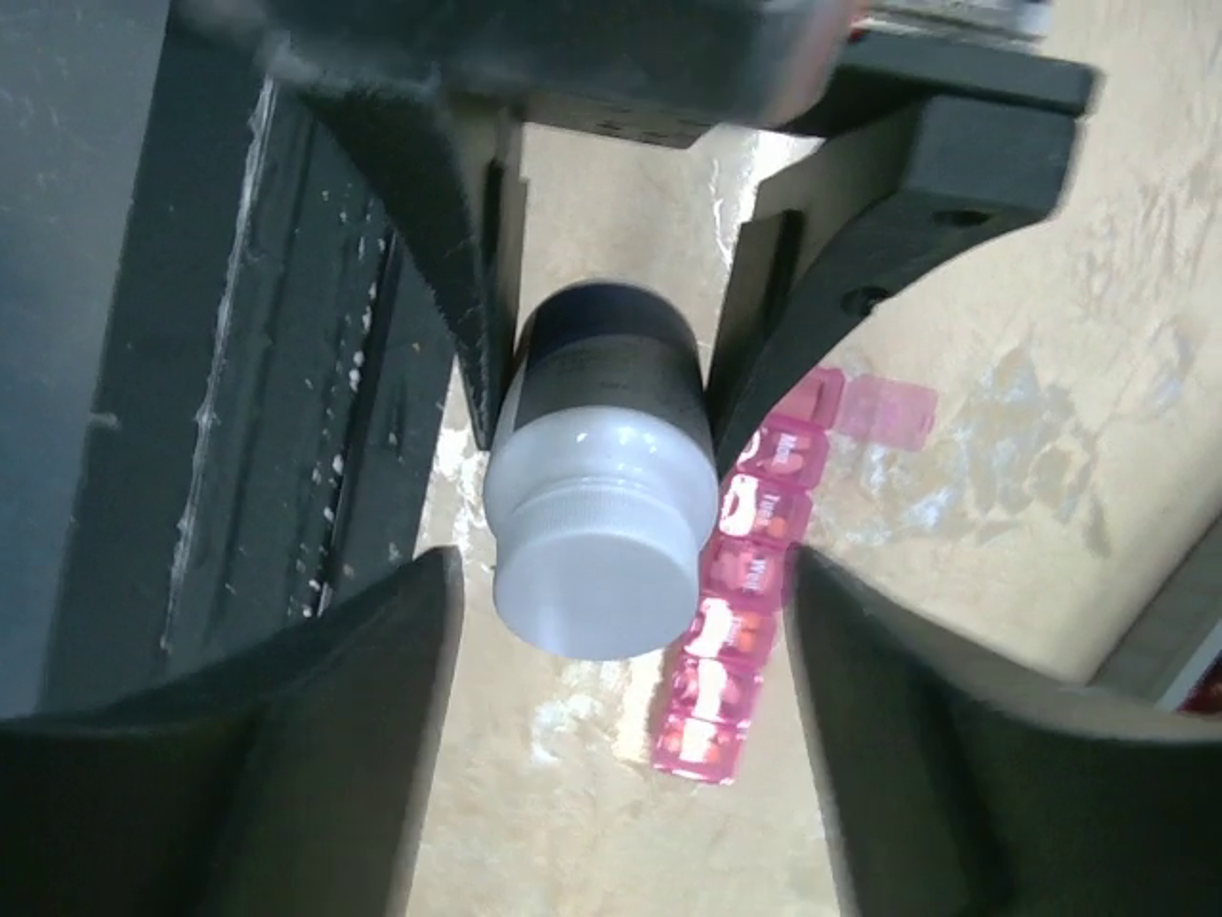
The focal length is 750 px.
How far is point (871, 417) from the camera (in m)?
0.34
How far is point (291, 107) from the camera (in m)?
0.33
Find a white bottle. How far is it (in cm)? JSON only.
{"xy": [600, 486], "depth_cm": 14.4}
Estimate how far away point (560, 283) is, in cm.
34.9
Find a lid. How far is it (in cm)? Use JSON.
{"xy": [596, 581], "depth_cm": 14.2}
